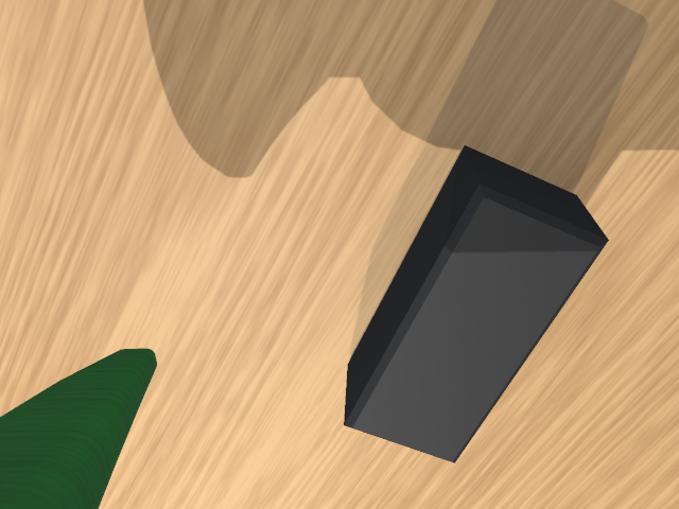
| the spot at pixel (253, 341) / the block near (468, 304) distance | 5.9 centimeters |
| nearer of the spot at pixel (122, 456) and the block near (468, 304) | The block near (468, 304) |
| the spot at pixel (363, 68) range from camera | 12.6 centimeters |
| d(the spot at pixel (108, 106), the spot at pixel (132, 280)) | 4.0 centimeters |
